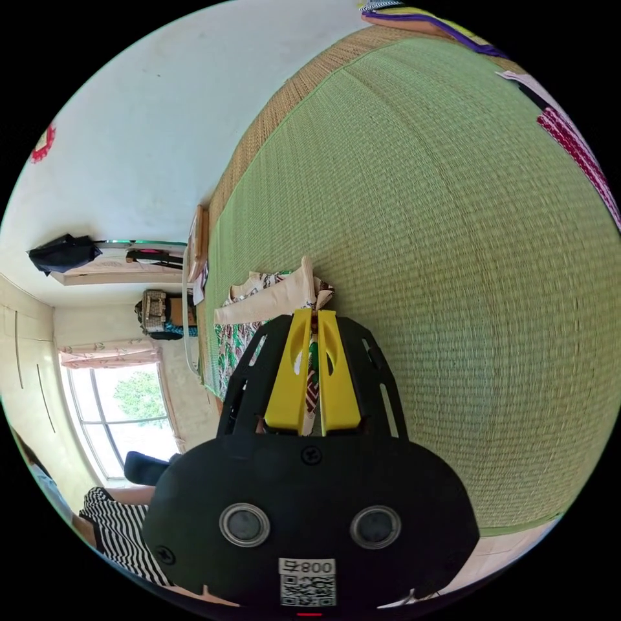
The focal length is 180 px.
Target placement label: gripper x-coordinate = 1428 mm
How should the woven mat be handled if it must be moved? Roll it up gently rather than folding it sharply, so that the woven fibres do not crack.
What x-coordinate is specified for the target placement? The specified x-coordinate is 1428 mm.
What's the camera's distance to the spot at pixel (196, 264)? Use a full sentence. Relative to the camera, the spot at pixel (196, 264) sits at a depth of 1017 mm.
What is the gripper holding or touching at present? A patterned piece of fabric with beige trim
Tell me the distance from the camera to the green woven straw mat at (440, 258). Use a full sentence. The green woven straw mat at (440, 258) lies at roughly 156 mm from the camera.
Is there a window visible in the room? Yes, there is.
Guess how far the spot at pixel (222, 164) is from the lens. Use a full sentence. The spot at pixel (222, 164) has a depth from the camera of 753 mm.
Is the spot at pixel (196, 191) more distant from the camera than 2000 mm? no
